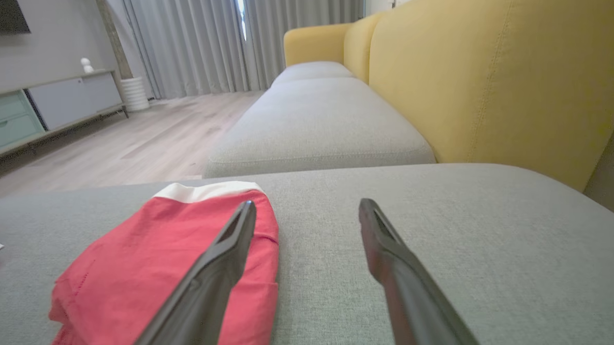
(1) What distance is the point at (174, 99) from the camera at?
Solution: 354.7 cm
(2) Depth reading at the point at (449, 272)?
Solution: 21.1 cm
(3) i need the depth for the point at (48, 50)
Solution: 220.9 cm
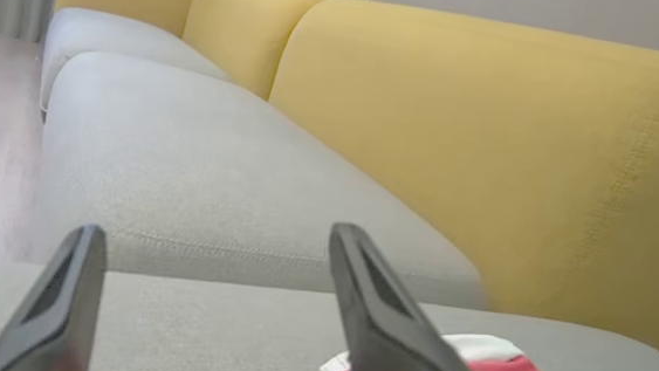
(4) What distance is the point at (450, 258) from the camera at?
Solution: 81.4 cm
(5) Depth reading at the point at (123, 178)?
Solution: 65.1 cm
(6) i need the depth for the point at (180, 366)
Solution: 30.7 cm
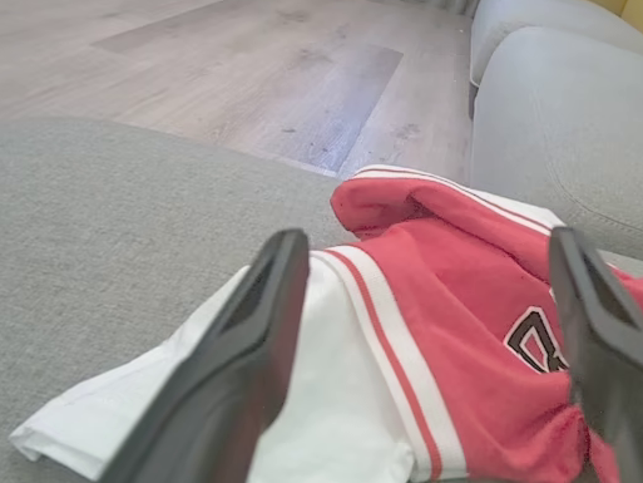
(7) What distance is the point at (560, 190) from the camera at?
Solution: 62.4 cm
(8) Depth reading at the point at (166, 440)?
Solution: 7.2 cm
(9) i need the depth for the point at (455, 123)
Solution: 173.8 cm
